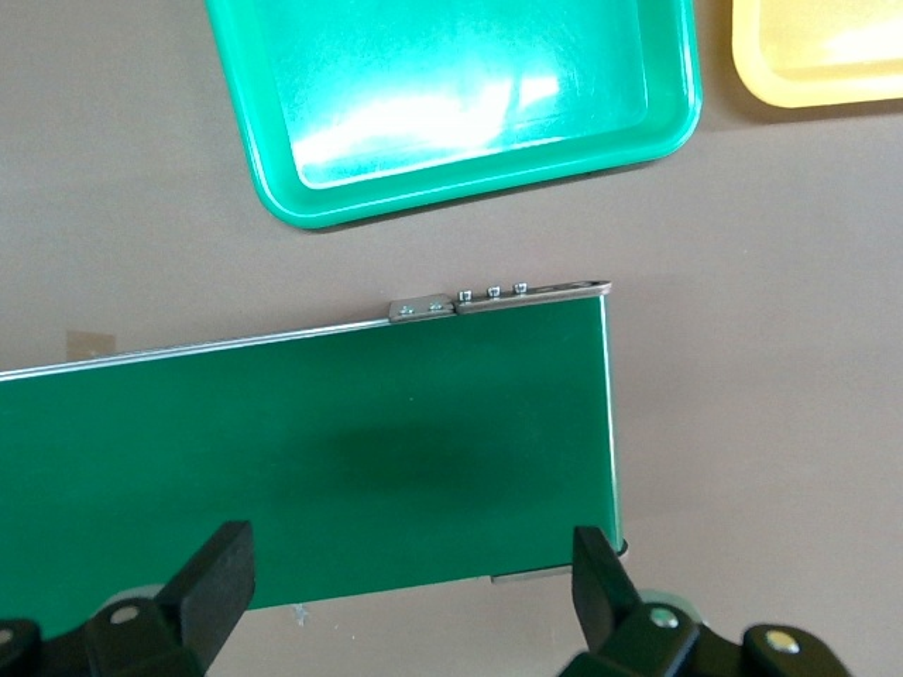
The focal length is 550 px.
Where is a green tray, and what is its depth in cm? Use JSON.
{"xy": [377, 106], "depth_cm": 31.6}
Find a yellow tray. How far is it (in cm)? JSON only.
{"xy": [804, 52], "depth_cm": 32.0}
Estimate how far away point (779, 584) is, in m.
0.40
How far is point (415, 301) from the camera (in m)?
0.33
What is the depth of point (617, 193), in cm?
33.4
